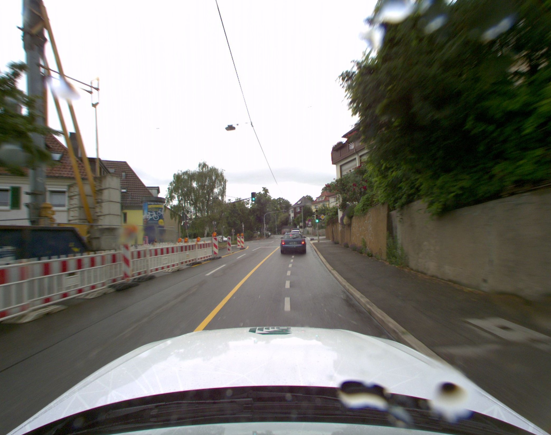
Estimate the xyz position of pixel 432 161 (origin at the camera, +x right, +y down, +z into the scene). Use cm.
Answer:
(419, -147, 716)

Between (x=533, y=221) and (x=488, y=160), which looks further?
(x=488, y=160)

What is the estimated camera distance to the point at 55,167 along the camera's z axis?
7605mm

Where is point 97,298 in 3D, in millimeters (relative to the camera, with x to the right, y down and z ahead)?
(-4457, 2012, 6179)

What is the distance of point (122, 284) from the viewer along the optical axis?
721 cm

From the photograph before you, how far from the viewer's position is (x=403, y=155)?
22.9 ft

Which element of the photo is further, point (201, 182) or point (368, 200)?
point (201, 182)

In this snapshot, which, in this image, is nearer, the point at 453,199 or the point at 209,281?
the point at 453,199

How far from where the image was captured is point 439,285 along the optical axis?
19.8 ft

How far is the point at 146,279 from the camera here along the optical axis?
7.82 meters

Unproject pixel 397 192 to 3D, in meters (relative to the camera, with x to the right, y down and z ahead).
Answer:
(4.28, -0.84, 9.30)

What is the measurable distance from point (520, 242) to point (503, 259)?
45 centimetres

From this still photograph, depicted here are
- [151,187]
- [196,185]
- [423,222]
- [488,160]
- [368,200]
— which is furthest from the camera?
[196,185]

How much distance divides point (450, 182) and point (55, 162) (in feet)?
35.3

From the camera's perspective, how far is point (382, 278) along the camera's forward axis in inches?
290

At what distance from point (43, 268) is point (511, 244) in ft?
29.2

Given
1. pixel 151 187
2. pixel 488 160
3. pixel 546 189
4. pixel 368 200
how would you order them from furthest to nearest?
1. pixel 151 187
2. pixel 368 200
3. pixel 488 160
4. pixel 546 189

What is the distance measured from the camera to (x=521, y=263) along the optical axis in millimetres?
4504

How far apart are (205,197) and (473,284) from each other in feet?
108

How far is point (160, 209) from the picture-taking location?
17.4m

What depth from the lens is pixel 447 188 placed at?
6099 millimetres

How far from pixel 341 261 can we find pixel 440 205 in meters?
5.58

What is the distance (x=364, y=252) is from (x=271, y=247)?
12.6 meters
